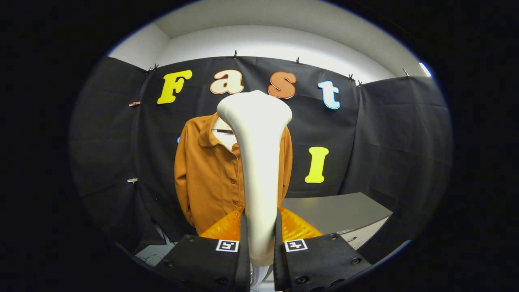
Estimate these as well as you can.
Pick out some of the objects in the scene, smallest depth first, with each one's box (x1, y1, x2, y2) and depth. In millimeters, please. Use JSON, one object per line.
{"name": "white mannequin", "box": [213, 90, 292, 286], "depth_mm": 116}
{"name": "brown button-up shirt", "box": [174, 113, 292, 234], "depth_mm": 427}
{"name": "white mannequin", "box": [212, 117, 237, 151], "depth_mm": 428}
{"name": "yellow letter", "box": [157, 70, 192, 104], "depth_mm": 706}
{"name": "yellow letter", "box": [210, 70, 244, 94], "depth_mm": 773}
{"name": "blue and white letter", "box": [318, 81, 340, 110], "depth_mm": 838}
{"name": "yellow letter", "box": [305, 147, 329, 183], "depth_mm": 905}

